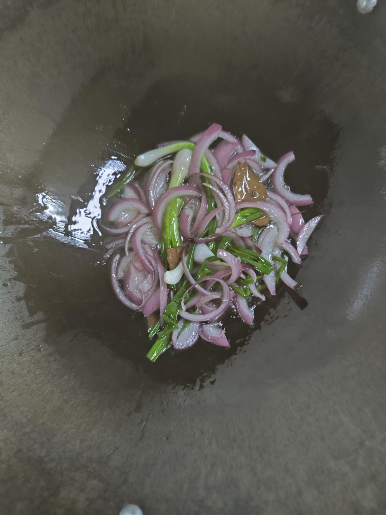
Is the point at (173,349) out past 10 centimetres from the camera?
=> Yep
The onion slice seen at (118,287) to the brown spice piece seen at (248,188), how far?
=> About 14.1 centimetres
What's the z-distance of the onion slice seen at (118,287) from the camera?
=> About 30.5 centimetres
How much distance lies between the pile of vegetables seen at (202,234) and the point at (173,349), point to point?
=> About 9.8 centimetres
